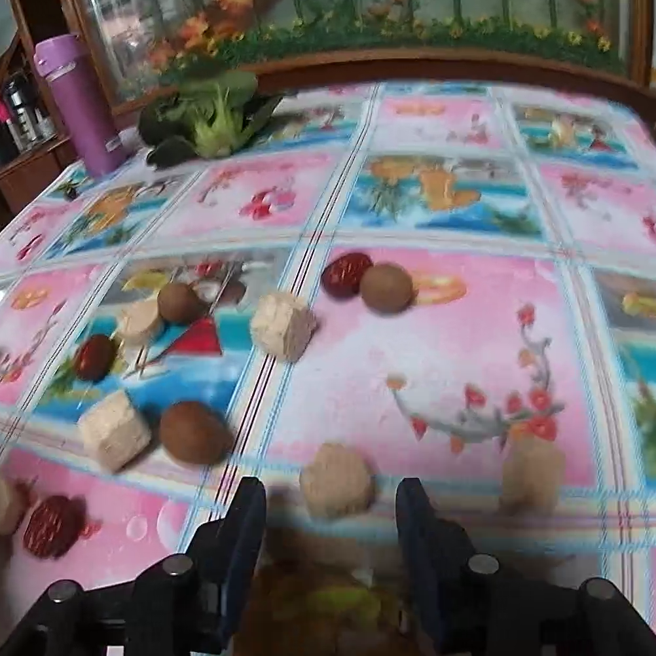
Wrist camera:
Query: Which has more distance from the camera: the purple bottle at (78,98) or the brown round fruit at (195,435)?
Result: purple bottle
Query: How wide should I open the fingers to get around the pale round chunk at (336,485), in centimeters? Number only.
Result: 2
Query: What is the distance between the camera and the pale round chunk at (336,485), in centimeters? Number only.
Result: 12
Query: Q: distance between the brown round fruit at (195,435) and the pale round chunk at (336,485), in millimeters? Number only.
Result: 52
